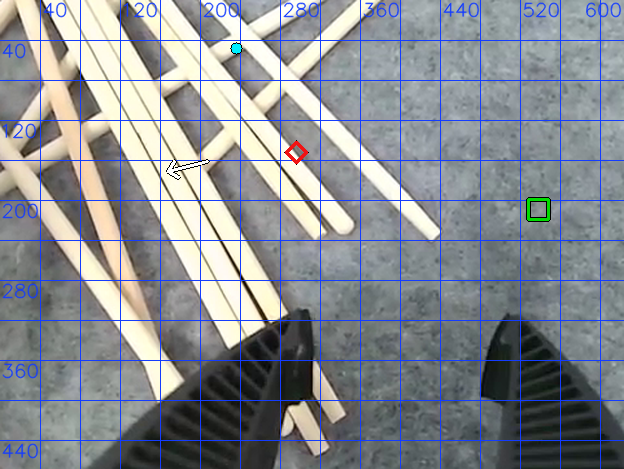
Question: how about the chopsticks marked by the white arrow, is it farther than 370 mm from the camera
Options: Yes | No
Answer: No

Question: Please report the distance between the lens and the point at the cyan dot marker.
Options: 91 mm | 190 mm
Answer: 190 mm

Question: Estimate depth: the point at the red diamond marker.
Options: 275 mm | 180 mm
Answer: 180 mm

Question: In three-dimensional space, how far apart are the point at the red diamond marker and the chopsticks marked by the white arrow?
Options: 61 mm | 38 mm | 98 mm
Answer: 38 mm

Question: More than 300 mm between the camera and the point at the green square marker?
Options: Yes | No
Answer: No

